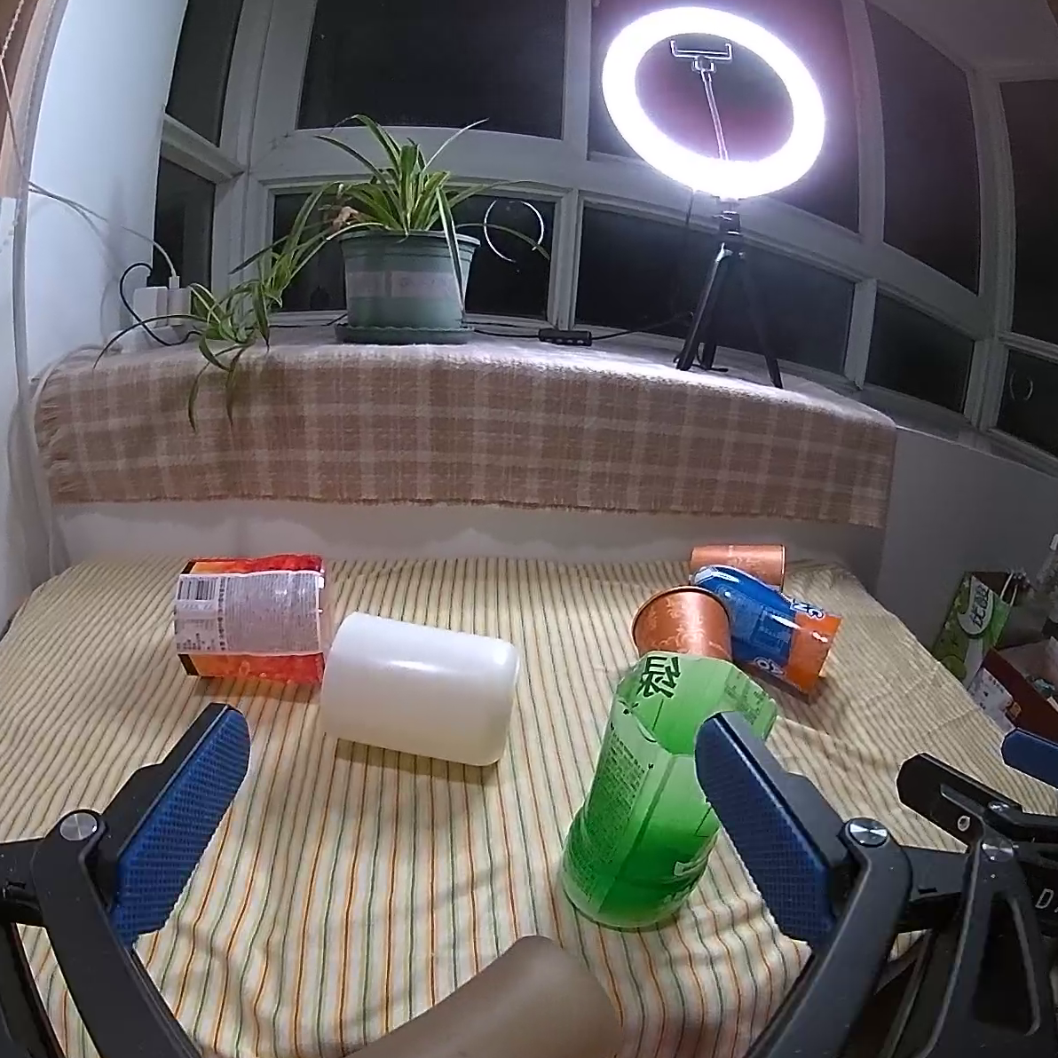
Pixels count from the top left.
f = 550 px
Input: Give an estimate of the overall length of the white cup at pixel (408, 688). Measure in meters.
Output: 0.096 m
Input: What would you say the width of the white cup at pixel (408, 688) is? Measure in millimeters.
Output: 67 mm
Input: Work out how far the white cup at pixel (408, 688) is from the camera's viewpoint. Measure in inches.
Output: 10.4 in
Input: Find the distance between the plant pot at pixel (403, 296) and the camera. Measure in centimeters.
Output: 49.3 cm
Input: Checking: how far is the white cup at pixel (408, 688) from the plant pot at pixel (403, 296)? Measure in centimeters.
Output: 39.7 cm
